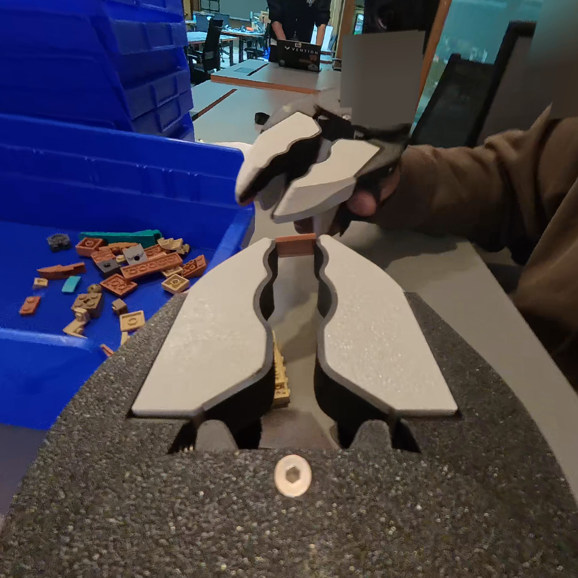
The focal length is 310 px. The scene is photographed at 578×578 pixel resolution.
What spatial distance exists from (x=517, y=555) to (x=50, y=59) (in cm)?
38.4

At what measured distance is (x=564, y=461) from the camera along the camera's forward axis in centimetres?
19.5

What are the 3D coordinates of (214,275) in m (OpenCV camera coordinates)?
(-0.024, -0.005, 0.103)

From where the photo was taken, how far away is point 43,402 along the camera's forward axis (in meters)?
0.147

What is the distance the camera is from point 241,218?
273mm

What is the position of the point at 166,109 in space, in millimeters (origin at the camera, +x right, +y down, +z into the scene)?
(-147, -217, 360)

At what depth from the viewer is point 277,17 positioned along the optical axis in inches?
81.32

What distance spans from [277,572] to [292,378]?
17.7cm

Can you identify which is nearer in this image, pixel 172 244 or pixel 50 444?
pixel 50 444

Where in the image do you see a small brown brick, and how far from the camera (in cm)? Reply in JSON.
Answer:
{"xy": [295, 244], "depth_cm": 13.2}

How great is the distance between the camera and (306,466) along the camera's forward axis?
0.054 m

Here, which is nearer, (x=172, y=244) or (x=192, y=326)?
(x=192, y=326)

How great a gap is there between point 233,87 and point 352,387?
171.2cm

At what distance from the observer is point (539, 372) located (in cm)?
24.3

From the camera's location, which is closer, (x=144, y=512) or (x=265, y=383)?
(x=144, y=512)

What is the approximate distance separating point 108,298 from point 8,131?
17.6 cm

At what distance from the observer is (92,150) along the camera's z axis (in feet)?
0.885

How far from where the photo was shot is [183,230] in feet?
1.003
